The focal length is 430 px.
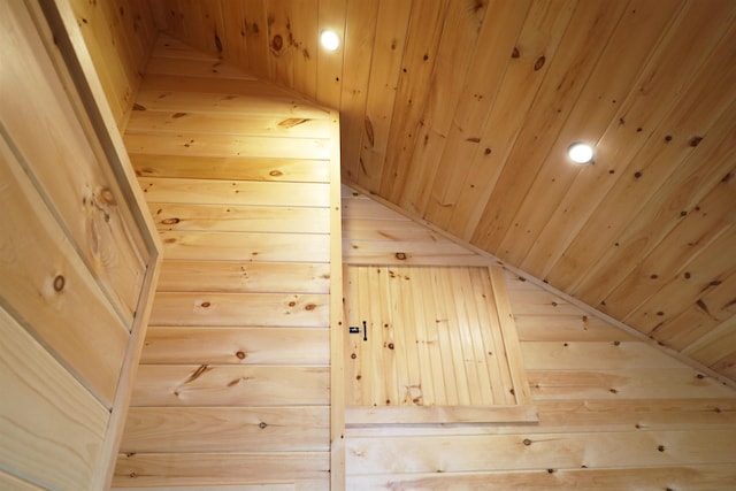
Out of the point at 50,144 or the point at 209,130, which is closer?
the point at 50,144

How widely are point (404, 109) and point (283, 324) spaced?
115cm

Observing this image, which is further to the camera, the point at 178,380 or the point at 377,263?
the point at 377,263

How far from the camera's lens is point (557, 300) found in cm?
226

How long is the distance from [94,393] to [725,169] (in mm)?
1877

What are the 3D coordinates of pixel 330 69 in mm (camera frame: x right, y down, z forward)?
(-178, -838, 2049)

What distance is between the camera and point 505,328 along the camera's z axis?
2.12 metres

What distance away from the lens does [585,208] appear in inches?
73.3

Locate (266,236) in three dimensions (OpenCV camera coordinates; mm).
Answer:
(-408, -37, 1726)

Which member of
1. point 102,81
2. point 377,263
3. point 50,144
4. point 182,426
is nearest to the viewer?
point 50,144

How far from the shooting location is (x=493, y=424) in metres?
1.84

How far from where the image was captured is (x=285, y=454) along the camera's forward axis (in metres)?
1.29

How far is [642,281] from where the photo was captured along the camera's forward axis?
1.94 metres

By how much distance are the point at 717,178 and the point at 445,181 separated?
1073 mm

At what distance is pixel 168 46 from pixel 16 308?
2298 mm

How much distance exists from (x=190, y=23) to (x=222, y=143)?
2.63 feet

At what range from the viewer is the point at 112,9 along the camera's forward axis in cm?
192

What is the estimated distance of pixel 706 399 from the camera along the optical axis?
2.00 m

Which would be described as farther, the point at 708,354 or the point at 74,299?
the point at 708,354

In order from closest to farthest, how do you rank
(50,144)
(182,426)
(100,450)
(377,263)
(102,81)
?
(50,144) → (100,450) → (182,426) → (102,81) → (377,263)

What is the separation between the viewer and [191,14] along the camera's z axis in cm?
221

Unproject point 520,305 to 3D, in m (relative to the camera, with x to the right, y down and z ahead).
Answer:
(0.79, 0.31, 2.22)

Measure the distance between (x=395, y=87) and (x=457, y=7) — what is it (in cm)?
47
